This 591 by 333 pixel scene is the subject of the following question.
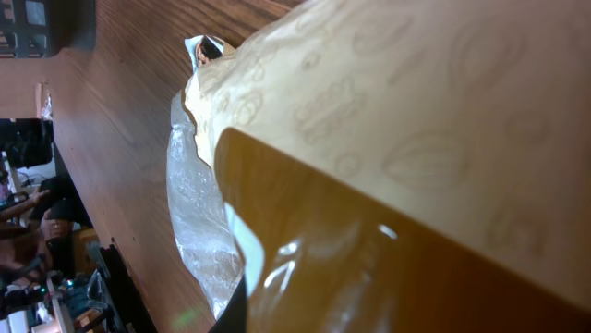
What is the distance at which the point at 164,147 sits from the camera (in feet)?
0.825

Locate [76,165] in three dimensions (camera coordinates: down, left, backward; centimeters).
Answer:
(0.0, 39.4, -54.0)

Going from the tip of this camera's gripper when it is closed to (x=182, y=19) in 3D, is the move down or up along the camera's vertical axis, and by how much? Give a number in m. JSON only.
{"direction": "up", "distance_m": 0.133}

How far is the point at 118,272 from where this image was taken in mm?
398

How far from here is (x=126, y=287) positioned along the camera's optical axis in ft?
1.255

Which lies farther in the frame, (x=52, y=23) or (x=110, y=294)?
(x=110, y=294)

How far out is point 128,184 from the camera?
33.6 centimetres

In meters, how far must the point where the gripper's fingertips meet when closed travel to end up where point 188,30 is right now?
0.175

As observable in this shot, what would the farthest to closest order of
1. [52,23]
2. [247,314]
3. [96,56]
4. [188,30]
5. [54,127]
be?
[54,127] → [96,56] → [52,23] → [188,30] → [247,314]

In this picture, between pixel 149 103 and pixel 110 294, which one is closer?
pixel 149 103

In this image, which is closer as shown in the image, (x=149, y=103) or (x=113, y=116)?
(x=149, y=103)

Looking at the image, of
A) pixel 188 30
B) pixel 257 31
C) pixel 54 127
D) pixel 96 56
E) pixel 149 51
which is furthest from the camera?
pixel 54 127

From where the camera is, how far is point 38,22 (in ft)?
0.986

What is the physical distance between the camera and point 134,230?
1.140ft

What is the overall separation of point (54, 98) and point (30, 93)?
0.061 meters

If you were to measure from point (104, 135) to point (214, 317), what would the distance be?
0.904 ft

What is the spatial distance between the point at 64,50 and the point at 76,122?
113 mm

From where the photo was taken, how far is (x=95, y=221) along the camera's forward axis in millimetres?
490

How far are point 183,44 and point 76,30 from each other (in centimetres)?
21.9

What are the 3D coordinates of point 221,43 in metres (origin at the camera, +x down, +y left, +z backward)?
(-0.070, 0.041, -0.170)

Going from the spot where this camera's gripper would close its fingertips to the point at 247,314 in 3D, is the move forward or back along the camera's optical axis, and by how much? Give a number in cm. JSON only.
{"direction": "back", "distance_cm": 3.3}

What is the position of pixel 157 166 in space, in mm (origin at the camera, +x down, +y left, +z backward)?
(1, 122, -269)

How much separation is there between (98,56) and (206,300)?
0.993 feet

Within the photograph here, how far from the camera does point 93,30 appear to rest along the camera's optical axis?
33.8cm

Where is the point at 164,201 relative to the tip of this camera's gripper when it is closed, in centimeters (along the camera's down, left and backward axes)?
(-0.3, 11.5, -17.4)

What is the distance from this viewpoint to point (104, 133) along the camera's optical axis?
0.374 m

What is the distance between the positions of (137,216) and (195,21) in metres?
0.236
